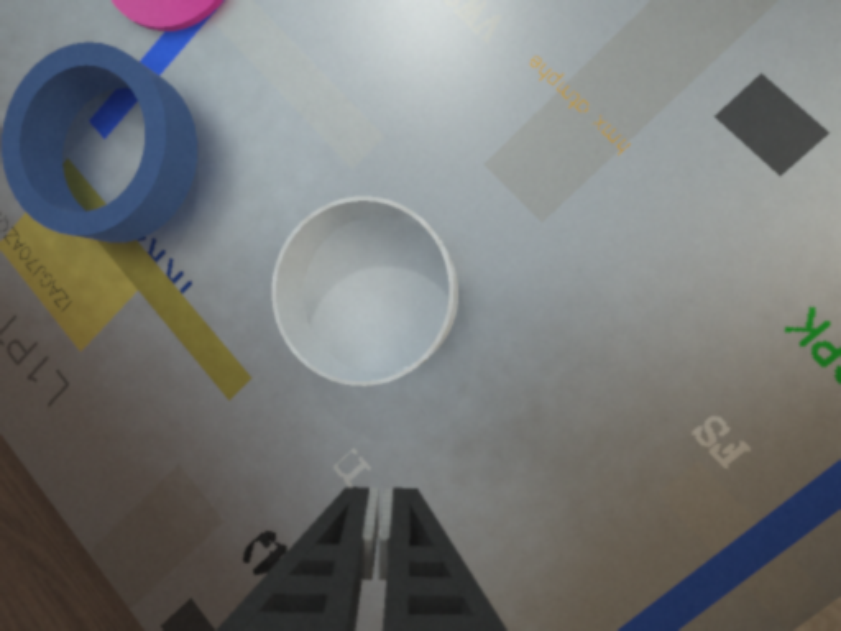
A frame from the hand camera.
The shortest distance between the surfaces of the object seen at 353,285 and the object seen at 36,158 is 0.081 m.
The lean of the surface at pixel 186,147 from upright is 0 degrees.
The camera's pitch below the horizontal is 80 degrees.
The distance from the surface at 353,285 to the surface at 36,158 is 0.192 m.
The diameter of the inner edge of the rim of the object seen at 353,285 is 0.080 m.
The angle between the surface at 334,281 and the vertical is 90 degrees.
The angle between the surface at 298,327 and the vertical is 2 degrees.
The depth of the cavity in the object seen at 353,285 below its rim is 0.028 m.
